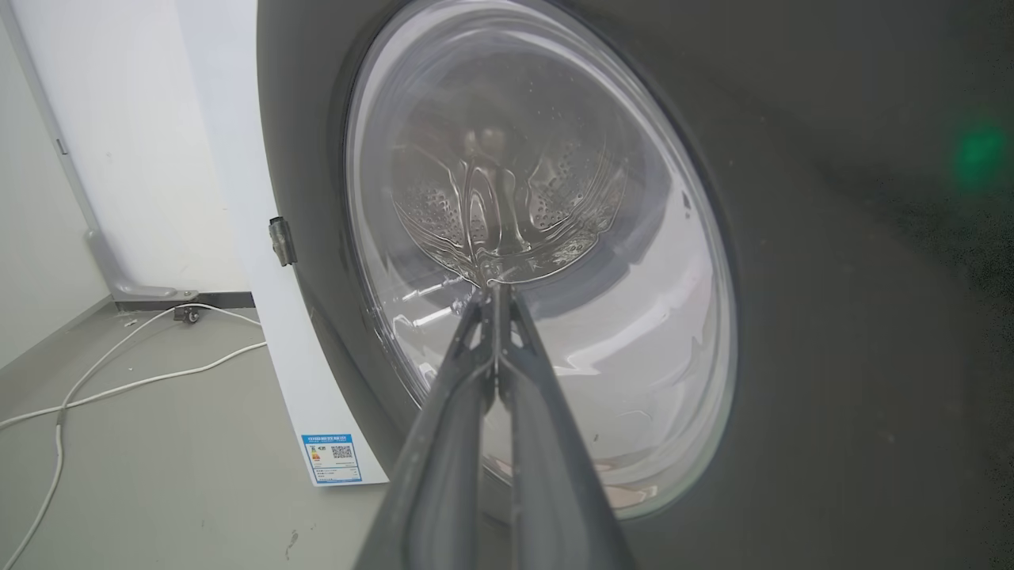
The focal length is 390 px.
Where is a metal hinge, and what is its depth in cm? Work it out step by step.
Pixel: (283, 246)
Edge pixels: (276, 218), (287, 265)
Span in pixels = sqrt((287 - 276)^2 + (265 - 218)^2) = 48 px
True span: about 4.7 cm
Depth = focal length * true span / span in pixels = 390 * 4.7 / 48 = 38.2 cm
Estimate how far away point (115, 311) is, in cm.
104.0
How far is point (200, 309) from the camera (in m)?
1.068
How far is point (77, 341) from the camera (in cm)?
93.2
